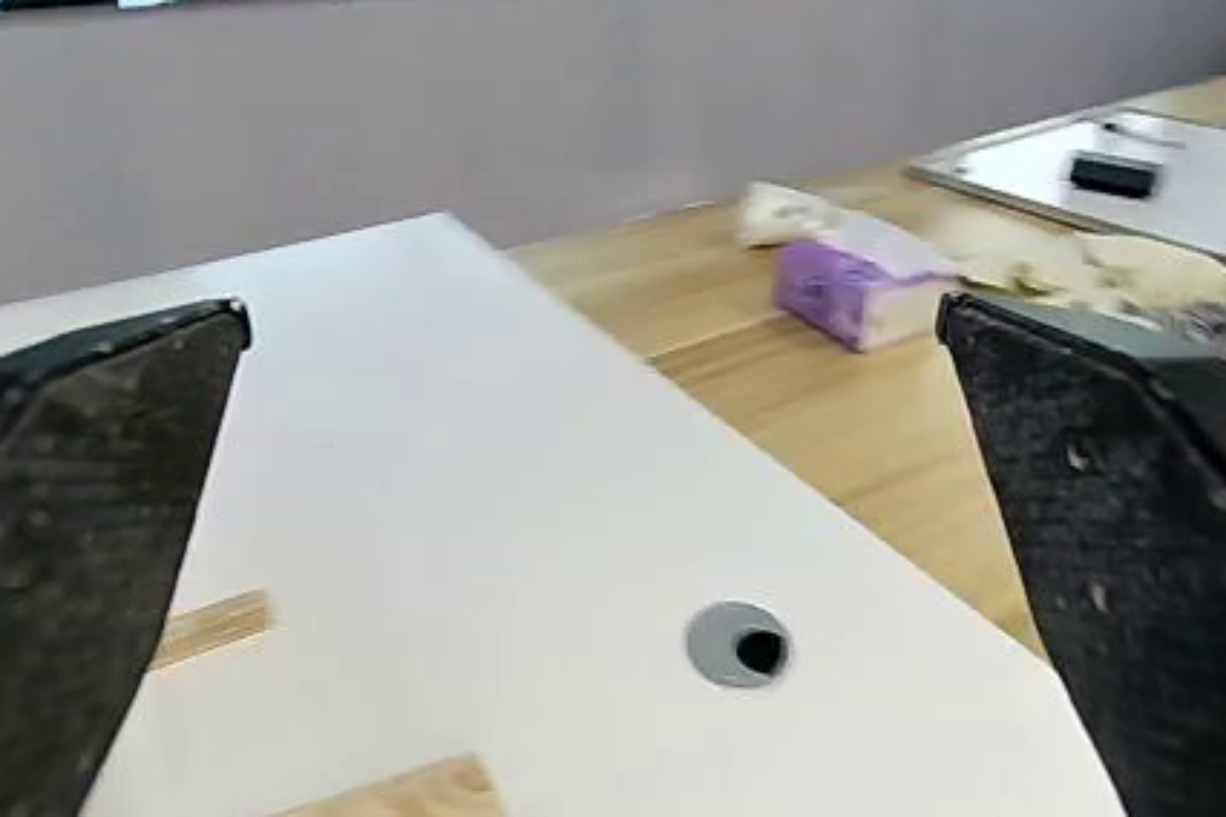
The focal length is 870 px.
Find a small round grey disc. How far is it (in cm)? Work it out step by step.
Position in the image: (741, 645)
Endpoints: (686, 644), (789, 644)
Apparent size = 789 - 686 = 103 px
Actual size ≈ 5.5 cm
Depth = focal length × actual size / apparent size = 870 × 5.5 / 103 = 46.5 cm
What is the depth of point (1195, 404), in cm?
6.4
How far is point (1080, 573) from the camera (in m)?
0.075
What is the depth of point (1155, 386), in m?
0.066
